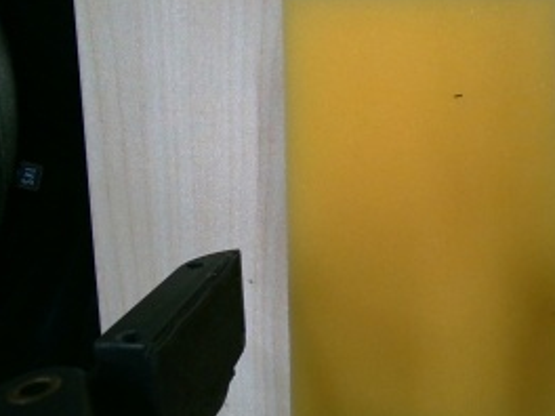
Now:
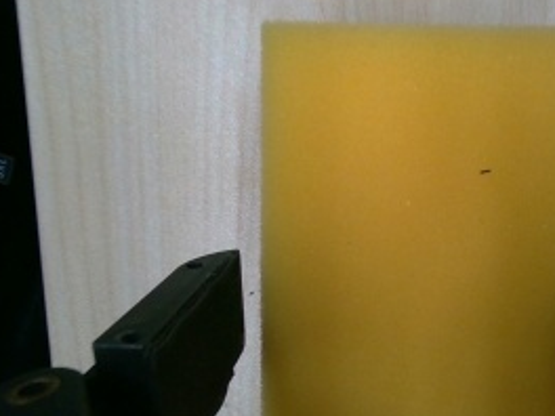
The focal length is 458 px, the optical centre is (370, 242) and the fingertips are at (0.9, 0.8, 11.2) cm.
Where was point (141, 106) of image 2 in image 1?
[176, 93]
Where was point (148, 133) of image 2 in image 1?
[182, 119]
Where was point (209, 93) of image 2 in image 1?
[231, 71]
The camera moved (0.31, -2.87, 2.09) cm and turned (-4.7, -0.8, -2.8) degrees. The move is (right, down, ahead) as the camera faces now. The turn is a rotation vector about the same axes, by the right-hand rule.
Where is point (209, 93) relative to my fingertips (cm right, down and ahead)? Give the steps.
Match in image 1: (231, 71)
Lens distortion: small
With the camera's turn undone = (231, 71) rotated by (4.7, 0.8, 2.8) degrees = (243, 21)
Disparity in y = 21 - 93 = -72 px
Pixels from centre = 21 - 242 = -221 px
Depth = (focal length * move down - pixels from centre * move ahead) / disparity = (458 * (-2.87) - (-221) * 2.09) / (-72) = (-1314.46 - (-461.89)) / (-72) = -852.57 / (-72) = 11.8 cm
Right of the camera = (x - centre x) * depth / focal length = (209 - 370) * 11.8 / 458 = -4.1 cm
Down from the camera = (y - centre y) * depth / focal length = (93 - 242) * 11.8 / 458 = -3.8 cm
From the fingertips = (right, down, depth) - fingertips = (-4.1, -3.8, 11.8) - (0.9, 0.8, 11.2) = (-5.0, -4.6, 0.6) cm
Between the fingers? no
